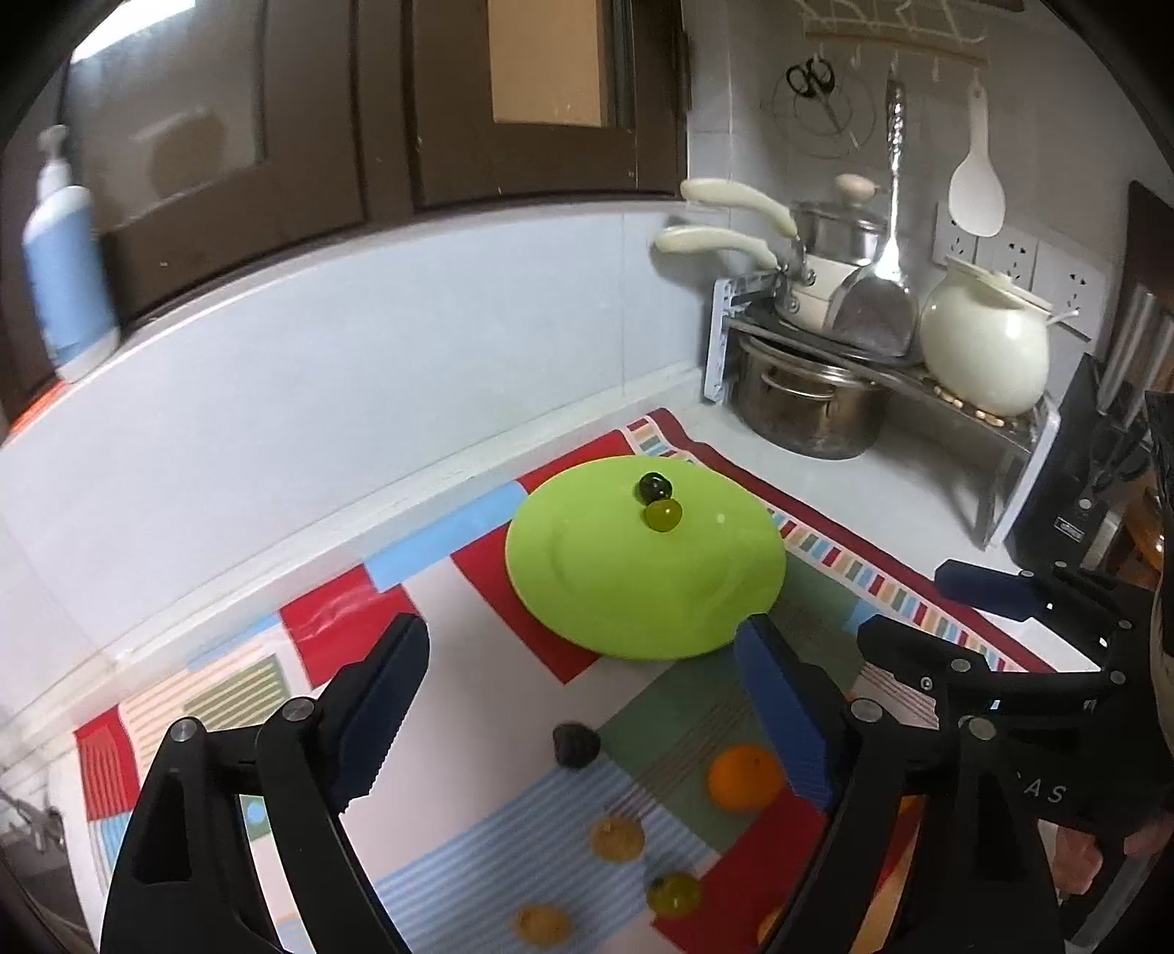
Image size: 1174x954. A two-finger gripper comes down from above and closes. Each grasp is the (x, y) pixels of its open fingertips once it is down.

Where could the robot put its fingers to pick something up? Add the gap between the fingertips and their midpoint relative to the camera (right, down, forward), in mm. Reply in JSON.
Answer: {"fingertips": [[571, 828], [661, 851]], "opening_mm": 51, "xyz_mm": [18, 184, 190]}

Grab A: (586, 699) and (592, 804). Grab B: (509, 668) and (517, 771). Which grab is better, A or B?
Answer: A

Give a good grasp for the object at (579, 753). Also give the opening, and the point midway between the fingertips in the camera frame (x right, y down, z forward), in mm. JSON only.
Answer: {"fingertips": [[537, 754], [618, 745]], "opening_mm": 48, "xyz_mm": [-2, 148, 235]}

